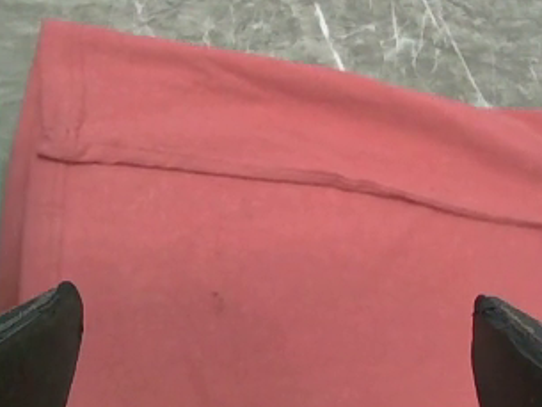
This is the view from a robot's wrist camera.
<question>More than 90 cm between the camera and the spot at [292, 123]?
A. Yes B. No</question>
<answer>B.</answer>
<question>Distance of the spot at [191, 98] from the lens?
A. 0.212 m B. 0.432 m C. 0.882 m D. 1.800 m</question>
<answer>B.</answer>
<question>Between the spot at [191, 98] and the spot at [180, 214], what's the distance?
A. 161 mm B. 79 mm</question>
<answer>B.</answer>
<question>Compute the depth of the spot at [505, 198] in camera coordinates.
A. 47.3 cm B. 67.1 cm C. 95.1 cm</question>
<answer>A.</answer>
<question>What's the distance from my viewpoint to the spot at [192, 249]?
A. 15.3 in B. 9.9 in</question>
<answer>A.</answer>
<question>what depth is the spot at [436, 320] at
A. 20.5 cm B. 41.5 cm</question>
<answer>B.</answer>
